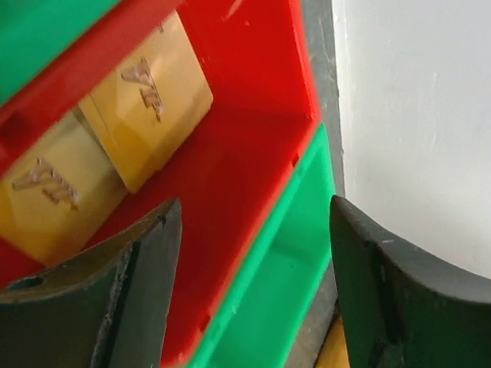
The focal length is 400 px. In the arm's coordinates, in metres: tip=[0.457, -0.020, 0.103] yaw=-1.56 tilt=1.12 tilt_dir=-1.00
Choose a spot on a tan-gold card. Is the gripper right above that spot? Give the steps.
Tan-gold card: pixel (150, 103)
Going straight down, the gripper lands at: (99, 168)
Gap right in the picture ≈ 0.025 m
Gap up in the picture ≈ 0.027 m
Picture right, in the arm's axes = (cos(yaw), sin(yaw)) = (cos(-1.56), sin(-1.56)) = (0.011, -1.000)
Picture up, in the arm's axes = (-sin(yaw), cos(yaw)) = (1.000, 0.011)
Move = gap right × picture right + gap up × picture up = 0.025 × (0.011, -1.000) + 0.027 × (1.000, 0.011) = (0.027, -0.025) m
New position = tip + move = (0.457, -0.020) + (0.027, -0.025) = (0.484, -0.045) m
Distance to move = √(0.027² + (-0.025)²) = 0.037 m
Lined up (within 0.02 m)? 0.037 ≥ 0.02, so no
